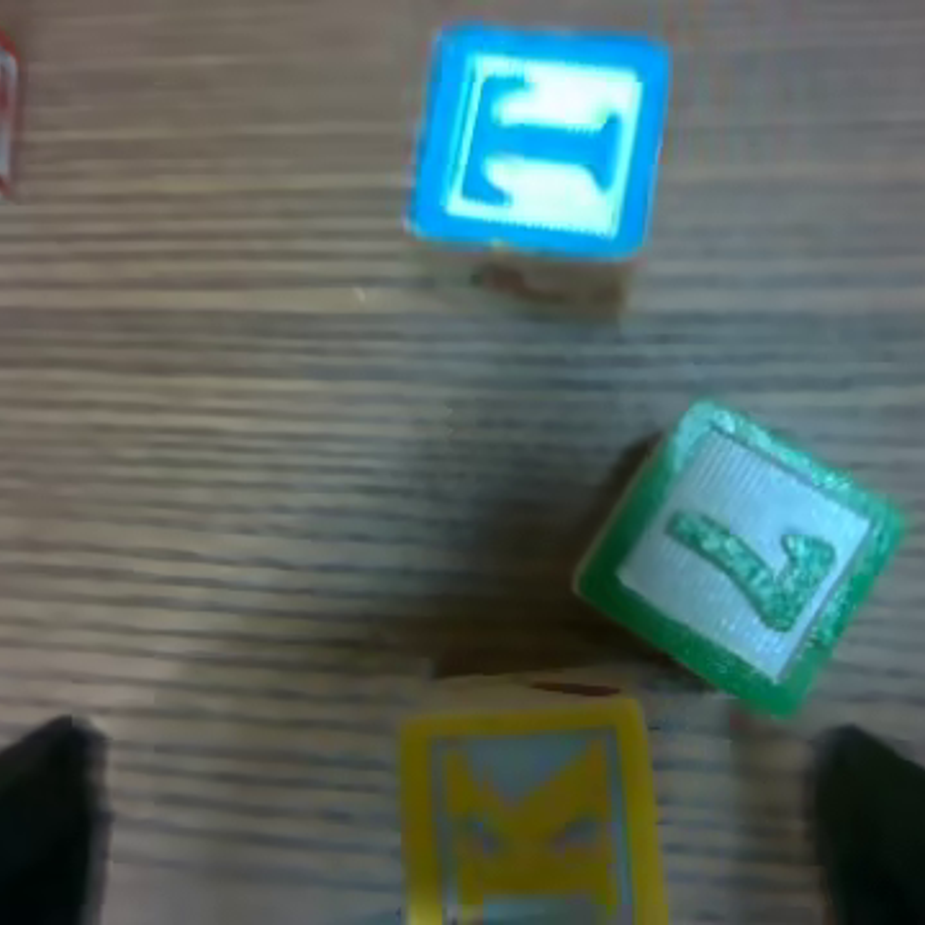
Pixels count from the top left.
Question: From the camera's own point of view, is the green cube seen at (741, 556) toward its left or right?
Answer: right

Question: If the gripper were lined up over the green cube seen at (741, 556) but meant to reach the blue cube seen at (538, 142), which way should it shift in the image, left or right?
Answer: left

